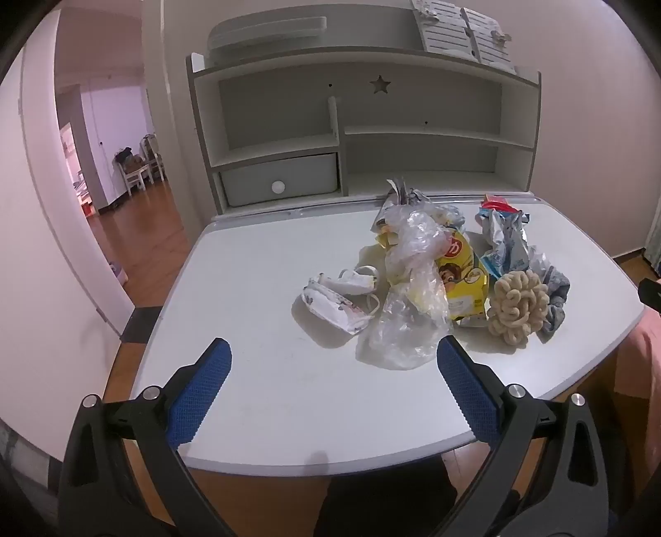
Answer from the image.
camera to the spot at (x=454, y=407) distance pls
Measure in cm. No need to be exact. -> It's 16 cm away.
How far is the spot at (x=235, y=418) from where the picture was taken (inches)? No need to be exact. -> Maybe 7 in.
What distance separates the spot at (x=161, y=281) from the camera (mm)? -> It's 1421 mm away.
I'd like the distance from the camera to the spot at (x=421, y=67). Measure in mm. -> Somewhere near 431 mm.
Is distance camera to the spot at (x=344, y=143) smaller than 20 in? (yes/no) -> yes
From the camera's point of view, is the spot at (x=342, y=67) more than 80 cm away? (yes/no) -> no
